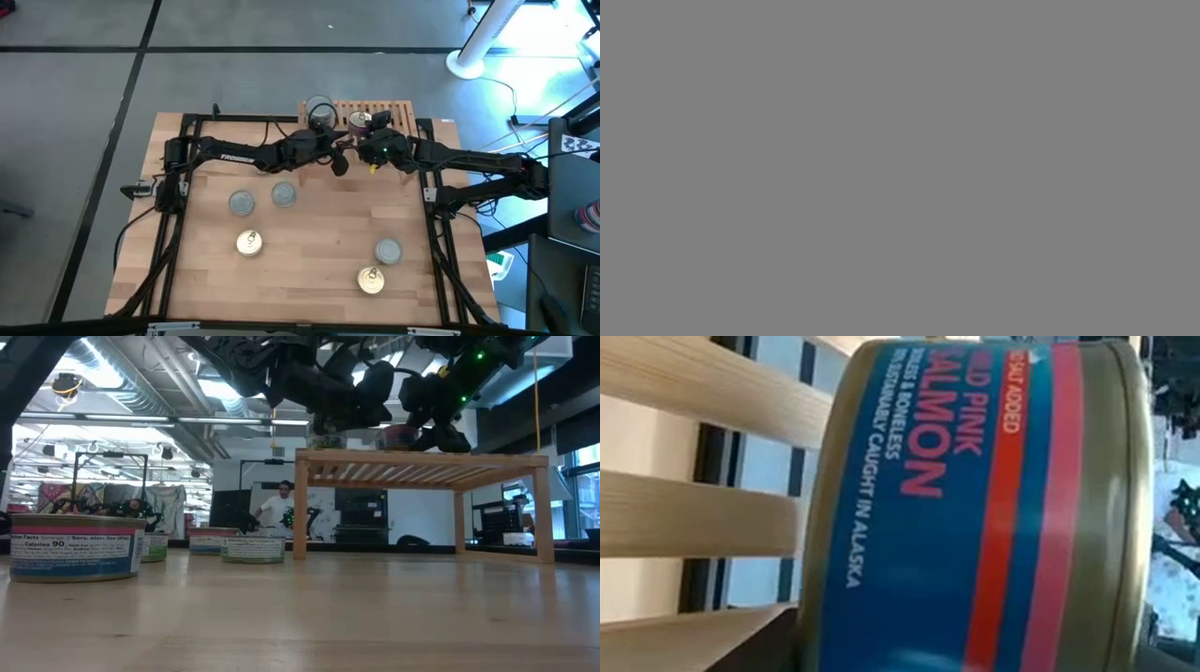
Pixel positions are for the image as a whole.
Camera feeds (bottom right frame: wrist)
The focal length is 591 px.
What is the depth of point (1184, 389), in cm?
300.5
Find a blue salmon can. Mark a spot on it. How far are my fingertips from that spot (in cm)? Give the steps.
Where the fingertips would meet: at (912, 637), depth ≈ 10.9 cm
Blue salmon can: at (978, 557), depth ≈ 8.1 cm
Forward = object depth - fingertip depth = 8.1 - 10.9 = -2.8 cm
Right of the fingertips ≈ 0.6 cm
Down from the fingertips ≈ -1.6 cm
Total distance = √(forward² + right² + down²) = √((-2.8)² + 0.6² + (-1.6)²) = 3.3 cm
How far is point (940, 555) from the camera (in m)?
0.08
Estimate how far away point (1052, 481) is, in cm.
8.0
